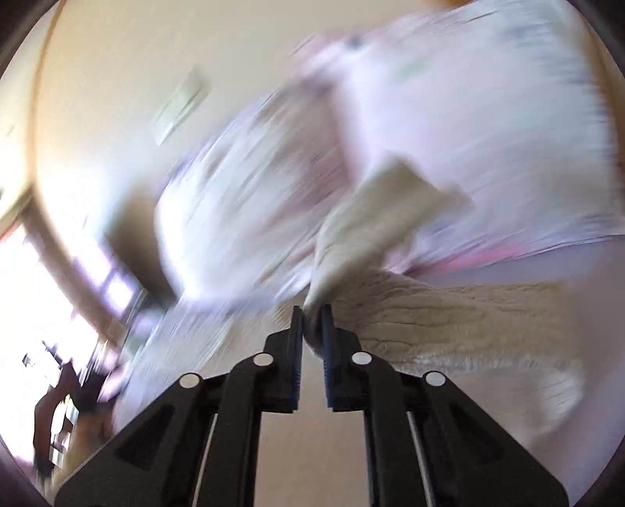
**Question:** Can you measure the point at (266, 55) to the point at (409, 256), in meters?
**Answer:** 0.431 m

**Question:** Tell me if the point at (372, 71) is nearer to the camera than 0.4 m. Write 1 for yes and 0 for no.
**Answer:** 1

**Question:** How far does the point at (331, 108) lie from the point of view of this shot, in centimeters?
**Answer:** 30.5 cm

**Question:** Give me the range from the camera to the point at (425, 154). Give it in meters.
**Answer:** 0.224 m

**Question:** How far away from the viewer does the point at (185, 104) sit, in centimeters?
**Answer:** 42.1 cm

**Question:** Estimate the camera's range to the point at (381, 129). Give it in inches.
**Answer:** 9.8 in

